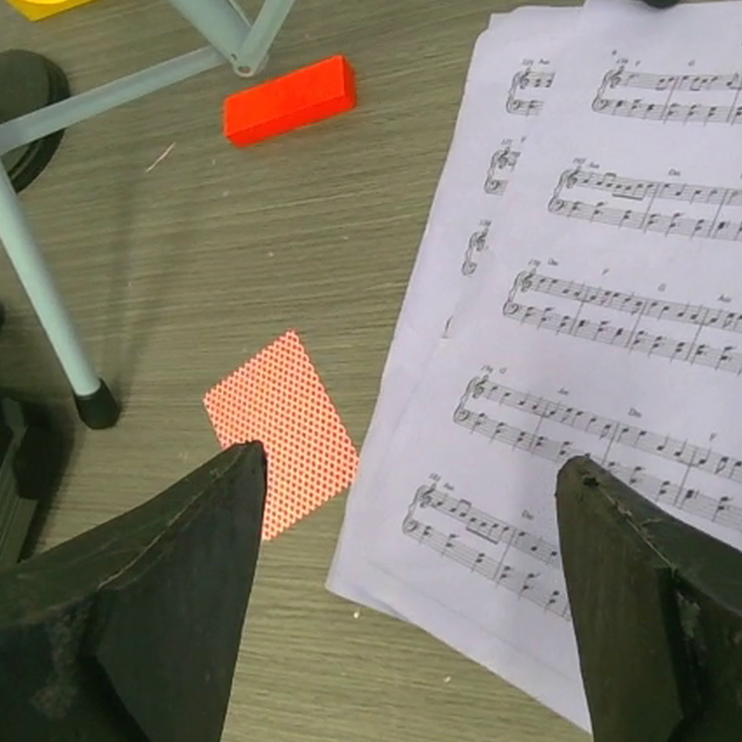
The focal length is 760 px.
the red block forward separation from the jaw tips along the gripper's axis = 0.291 metres
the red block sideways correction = 0.065 metres left
